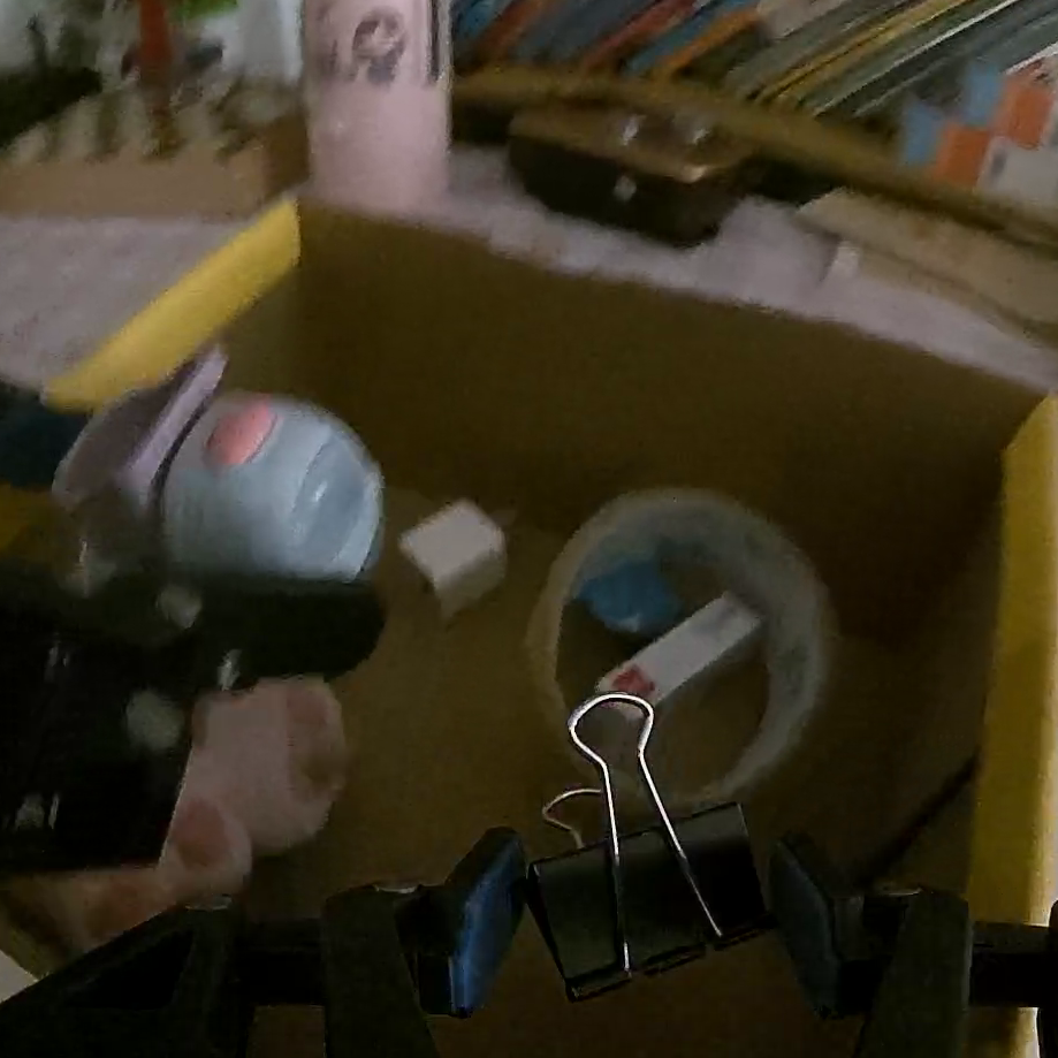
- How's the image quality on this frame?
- It's dim and the background is blurry, while the area near the jaws is sharper.
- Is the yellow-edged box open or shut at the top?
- Open at the top.
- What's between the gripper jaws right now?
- A black binder clip with silver wire handles is between the jaws.
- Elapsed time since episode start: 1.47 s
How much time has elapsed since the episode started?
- 1.47 s
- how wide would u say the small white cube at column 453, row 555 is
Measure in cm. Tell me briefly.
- 3.1 cm, roughly.
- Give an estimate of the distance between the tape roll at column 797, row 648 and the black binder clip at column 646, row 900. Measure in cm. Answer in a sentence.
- The distance is about 12.4 cm.
